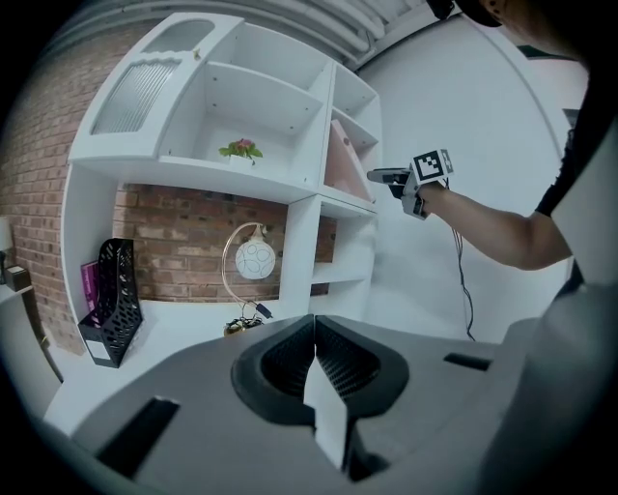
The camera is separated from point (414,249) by 0.550 m.
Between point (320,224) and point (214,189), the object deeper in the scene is point (320,224).
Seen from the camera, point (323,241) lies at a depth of 0.766 m.
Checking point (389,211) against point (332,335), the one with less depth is point (332,335).
